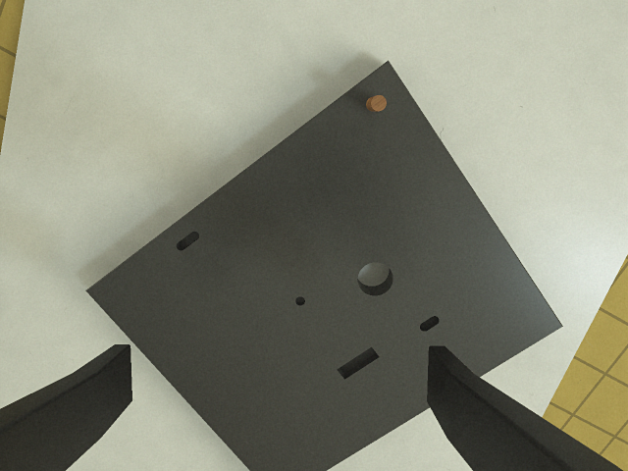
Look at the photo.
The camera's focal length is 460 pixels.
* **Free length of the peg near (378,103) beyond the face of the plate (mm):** 18 millimetres
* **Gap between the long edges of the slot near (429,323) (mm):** 5 millimetres
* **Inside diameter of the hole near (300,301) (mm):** 4 millimetres
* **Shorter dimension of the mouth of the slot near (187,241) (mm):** 4 millimetres
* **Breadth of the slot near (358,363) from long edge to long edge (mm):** 7 millimetres
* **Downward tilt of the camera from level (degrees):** 75°
